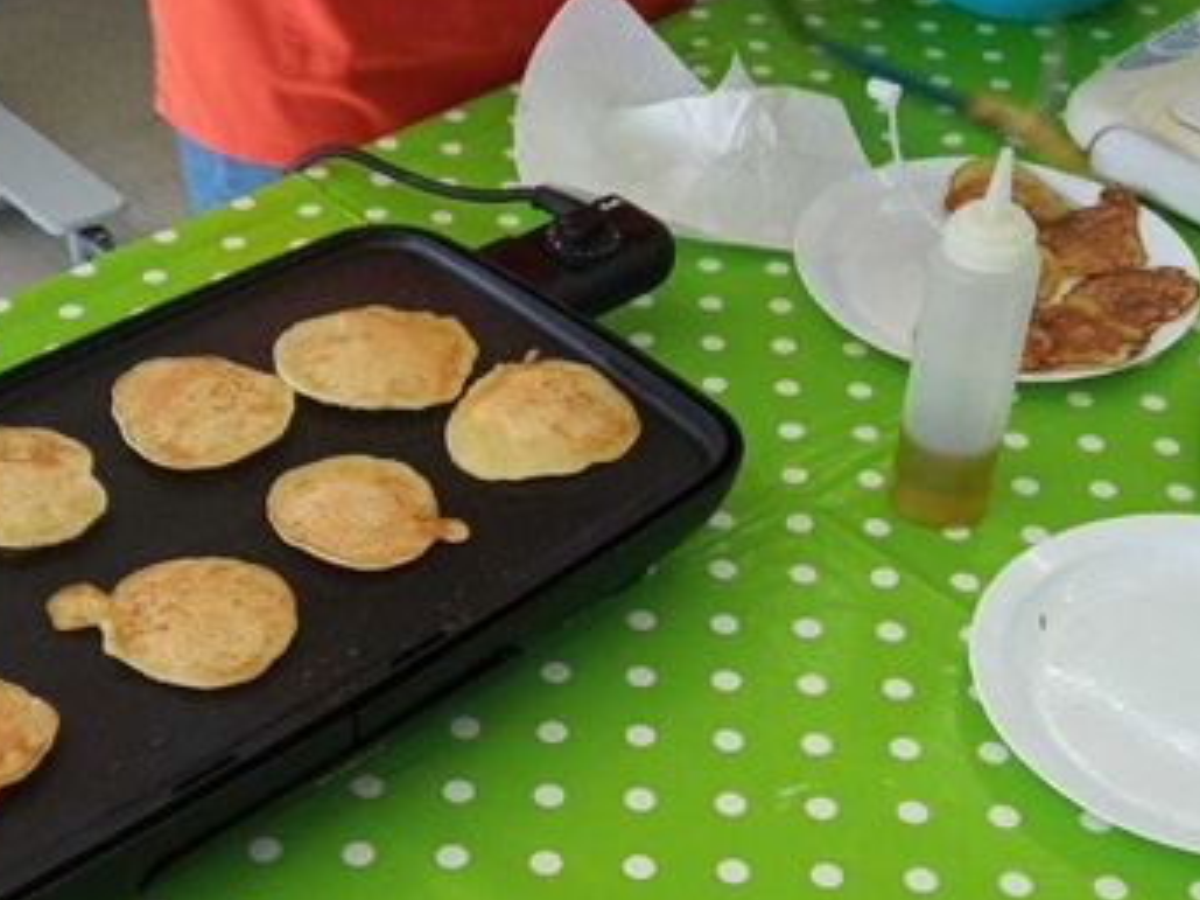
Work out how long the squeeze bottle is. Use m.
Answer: 0.17 meters
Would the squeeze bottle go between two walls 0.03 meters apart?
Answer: Nope
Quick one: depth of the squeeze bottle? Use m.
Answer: 1.31 meters
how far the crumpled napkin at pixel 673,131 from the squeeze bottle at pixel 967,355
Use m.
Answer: 0.34 meters
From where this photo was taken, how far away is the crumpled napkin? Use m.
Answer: 1.59 meters
